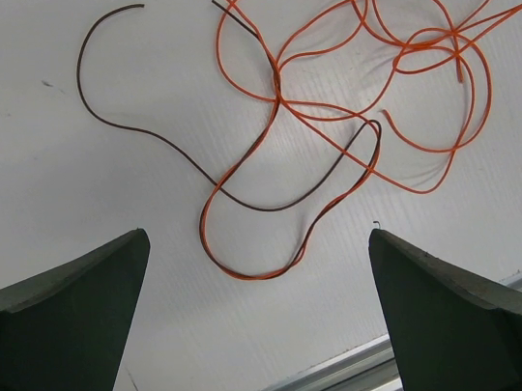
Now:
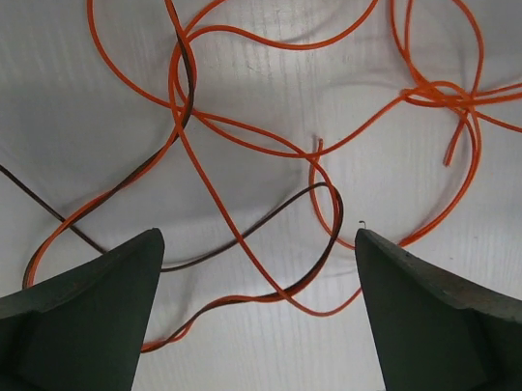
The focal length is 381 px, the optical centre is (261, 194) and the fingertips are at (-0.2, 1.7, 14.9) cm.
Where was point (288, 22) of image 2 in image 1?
[323, 41]
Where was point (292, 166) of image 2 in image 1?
[349, 123]
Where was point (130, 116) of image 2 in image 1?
[245, 115]
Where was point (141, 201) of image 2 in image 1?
[258, 164]
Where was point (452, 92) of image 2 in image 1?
[435, 34]
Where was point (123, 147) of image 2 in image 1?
[243, 133]
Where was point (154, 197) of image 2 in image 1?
[265, 160]
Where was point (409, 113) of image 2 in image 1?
[410, 63]
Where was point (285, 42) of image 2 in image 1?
[324, 52]
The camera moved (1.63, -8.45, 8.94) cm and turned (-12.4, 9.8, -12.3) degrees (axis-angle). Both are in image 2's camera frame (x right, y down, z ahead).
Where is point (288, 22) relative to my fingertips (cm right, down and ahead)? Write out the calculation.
Same point in image 1: (323, 41)
Lens distortion: small
Without the rotation = (323, 41) rotated by (12.4, -9.8, 12.3) degrees = (304, -48)
Disparity in y = -48 - 22 = -70 px
Pixels from centre = -48 - 194 = -242 px
Depth = (focal length * move down - pixels from centre * move ahead) / disparity = (381 * (-8.45) - (-242) * 8.94) / (-70) = (-3219.45 - (-2163.48)) / (-70) = -1055.97 / (-70) = 15.1 cm
Right of the camera = (x - centre x) * depth / focal length = (288 - 261) * 15.1 / 381 = 1.1 cm
Down from the camera = (y - centre y) * depth / focal length = (22 - 194) * 15.1 / 381 = -6.8 cm
Offset = (right, down, depth) - fingertips = (1.1, -6.8, 15.1) - (-0.2, 1.7, 14.9) = (1.3, -8.5, 0.2) cm
Between the fingers? no
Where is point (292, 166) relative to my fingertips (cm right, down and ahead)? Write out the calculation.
Same point in image 1: (349, 123)
Lens distortion: small
Without the rotation = (349, 123) rotated by (12.4, -9.8, 12.3) degrees = (308, 51)
Disparity in y = 51 - 166 = -115 px
Pixels from centre = 51 - 194 = -143 px
Depth = (focal length * move down - pixels from centre * move ahead) / disparity = (381 * (-8.45) - (-143) * 8.94) / (-115) = (-3219.45 - (-1278.42)) / (-115) = -1941.03 / (-115) = 16.9 cm
Right of the camera = (x - centre x) * depth / focal length = (292 - 261) * 16.9 / 381 = 1.4 cm
Down from the camera = (y - centre y) * depth / focal length = (166 - 194) * 16.9 / 381 = -1.2 cm
Offset = (right, down, depth) - fingertips = (1.4, -1.2, 16.9) - (-0.2, 1.7, 14.9) = (1.6, -2.9, 2.0) cm
Between the fingers? no
